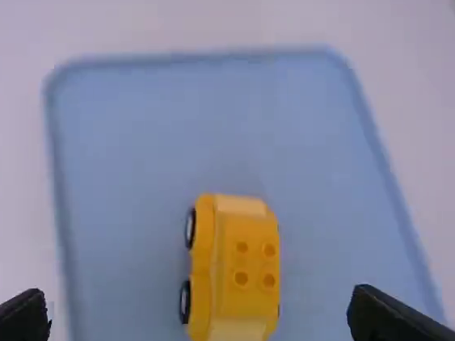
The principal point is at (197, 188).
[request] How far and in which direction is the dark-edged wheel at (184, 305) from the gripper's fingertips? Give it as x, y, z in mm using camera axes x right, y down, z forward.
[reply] (-9, 42, 112)
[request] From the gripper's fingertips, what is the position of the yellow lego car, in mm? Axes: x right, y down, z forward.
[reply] (18, 26, 85)
